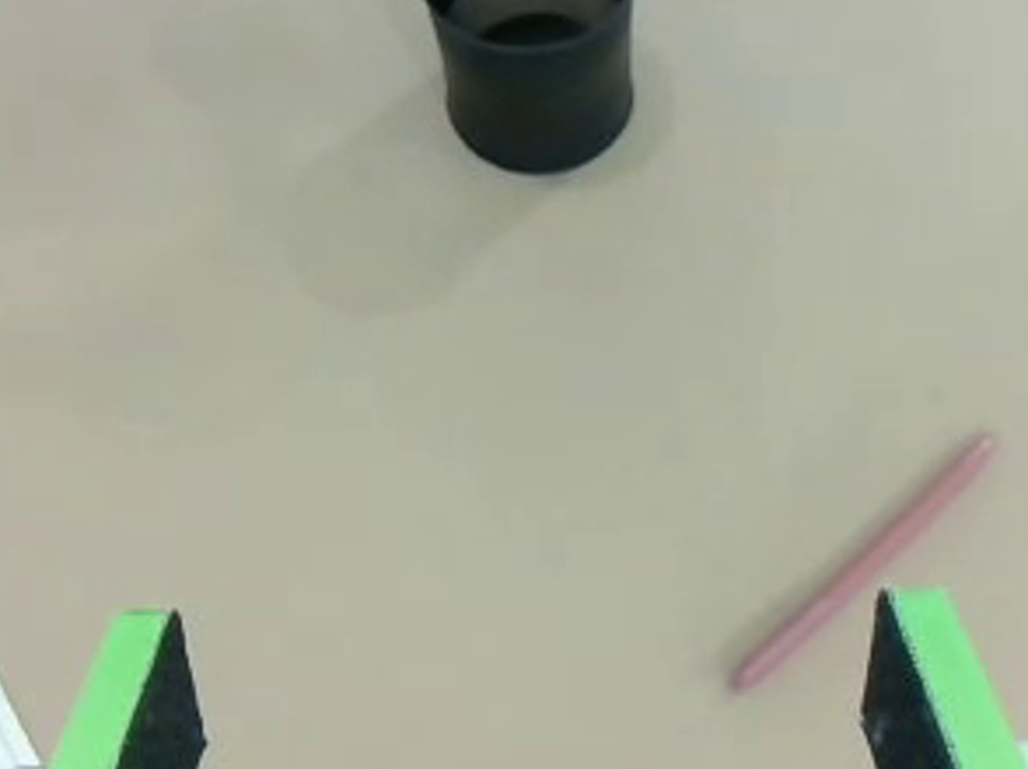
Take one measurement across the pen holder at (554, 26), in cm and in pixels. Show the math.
True span ≈ 7.1 cm
Edges: (435, 26), (627, 26)
Span in the image = 627 - 435 = 192 px
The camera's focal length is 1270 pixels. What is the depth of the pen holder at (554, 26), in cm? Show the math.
Depth = focal length * true span / span in the image = 1270 * 7.1 / 192 = 47.0 cm
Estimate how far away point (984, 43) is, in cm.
54.9
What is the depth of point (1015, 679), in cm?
44.1
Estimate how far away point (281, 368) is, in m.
0.512
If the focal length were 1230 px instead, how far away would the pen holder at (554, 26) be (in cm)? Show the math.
Depth = focal length * true span / span in the image = 1230 * 7.1 / 192 = 45.5 cm
